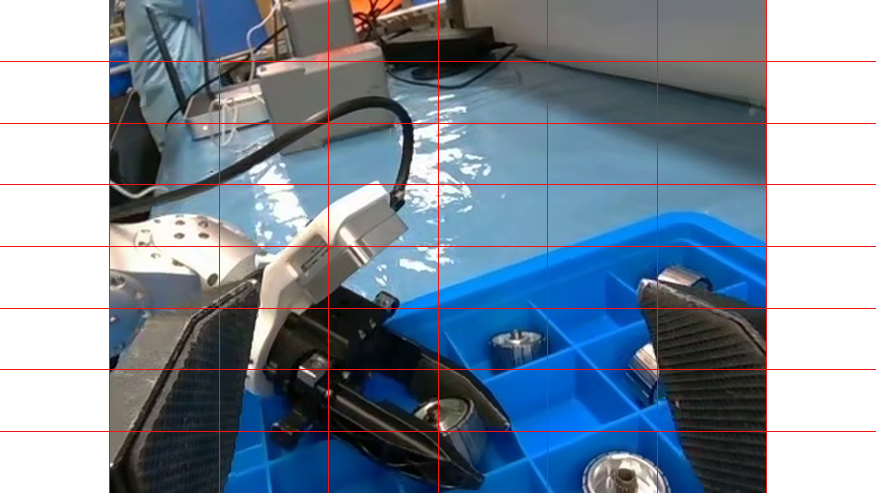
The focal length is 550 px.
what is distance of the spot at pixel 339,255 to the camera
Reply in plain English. Close to 0.224 m.
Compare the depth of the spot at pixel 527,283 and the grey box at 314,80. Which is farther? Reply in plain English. My answer is the grey box at 314,80.
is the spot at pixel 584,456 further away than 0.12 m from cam Yes
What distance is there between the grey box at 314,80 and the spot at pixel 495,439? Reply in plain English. My estimate is 0.616 m.
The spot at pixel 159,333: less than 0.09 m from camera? Yes
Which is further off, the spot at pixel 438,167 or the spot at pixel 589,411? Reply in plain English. It would be the spot at pixel 438,167.
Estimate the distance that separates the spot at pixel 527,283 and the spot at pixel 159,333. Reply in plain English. It's about 0.263 m.
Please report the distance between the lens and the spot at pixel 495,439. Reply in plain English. About 0.263 m from the camera.
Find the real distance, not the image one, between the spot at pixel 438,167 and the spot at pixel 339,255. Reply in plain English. Close to 0.424 m.
